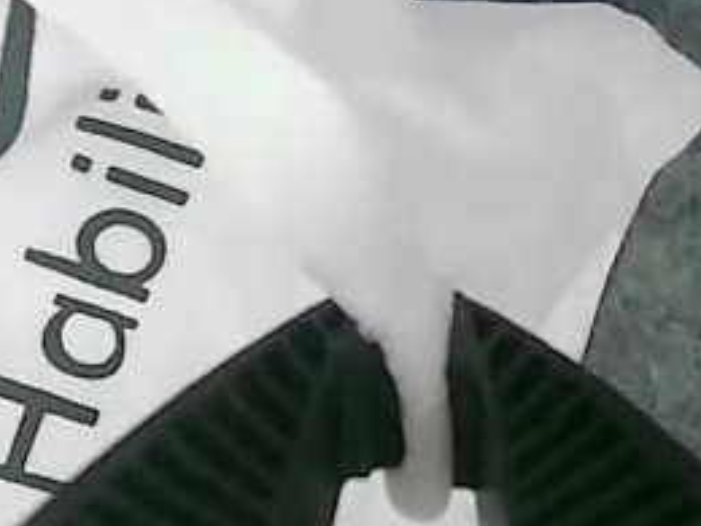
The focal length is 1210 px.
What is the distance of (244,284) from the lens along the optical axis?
0.18m

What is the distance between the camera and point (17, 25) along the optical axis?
16.3 centimetres

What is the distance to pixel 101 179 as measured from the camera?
0.574 ft

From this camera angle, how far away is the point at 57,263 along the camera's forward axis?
7.03 inches

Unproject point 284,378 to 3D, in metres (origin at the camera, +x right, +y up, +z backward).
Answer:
(-0.006, -0.011, -0.119)

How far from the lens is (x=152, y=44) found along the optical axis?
0.509 ft

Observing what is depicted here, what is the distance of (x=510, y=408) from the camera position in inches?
4.49

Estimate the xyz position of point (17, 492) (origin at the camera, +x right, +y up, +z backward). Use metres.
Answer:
(-0.047, -0.032, -0.187)

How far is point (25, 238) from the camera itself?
0.18 m

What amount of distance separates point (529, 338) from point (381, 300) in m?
0.02

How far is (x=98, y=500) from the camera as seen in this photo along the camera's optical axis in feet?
0.33

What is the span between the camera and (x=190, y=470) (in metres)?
0.10

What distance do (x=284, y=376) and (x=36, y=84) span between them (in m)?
0.07

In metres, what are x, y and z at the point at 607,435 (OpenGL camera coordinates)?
(0.023, -0.015, -0.108)
